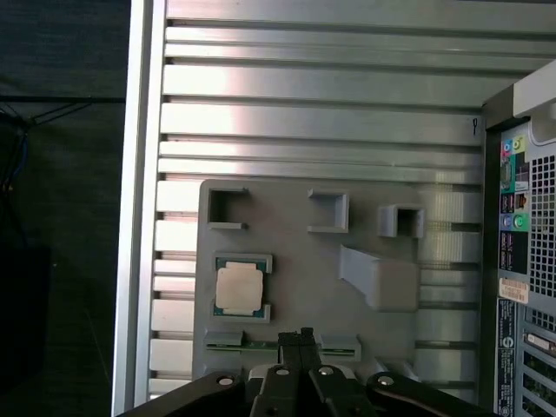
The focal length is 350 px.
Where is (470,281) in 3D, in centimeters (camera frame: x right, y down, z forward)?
(19.6, 7.1, 34.6)

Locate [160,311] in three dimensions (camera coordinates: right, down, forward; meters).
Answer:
(-0.117, 0.100, 0.346)

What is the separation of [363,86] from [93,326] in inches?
48.33

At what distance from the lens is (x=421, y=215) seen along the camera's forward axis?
0.992 feet

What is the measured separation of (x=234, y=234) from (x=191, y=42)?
0.203m

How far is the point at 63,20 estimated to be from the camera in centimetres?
125.5

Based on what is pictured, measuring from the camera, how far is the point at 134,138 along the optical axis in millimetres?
350

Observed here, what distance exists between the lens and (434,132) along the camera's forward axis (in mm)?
350

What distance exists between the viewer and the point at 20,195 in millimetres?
1218

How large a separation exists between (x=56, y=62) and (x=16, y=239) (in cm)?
65.4

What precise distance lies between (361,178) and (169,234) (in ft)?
0.664

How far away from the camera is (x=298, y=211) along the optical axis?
342mm

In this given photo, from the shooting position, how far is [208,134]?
0.351 meters

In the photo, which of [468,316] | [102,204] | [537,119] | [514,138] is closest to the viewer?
[537,119]

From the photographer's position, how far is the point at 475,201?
34.8 centimetres

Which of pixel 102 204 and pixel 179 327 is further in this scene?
pixel 102 204

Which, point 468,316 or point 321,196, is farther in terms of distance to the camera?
point 468,316
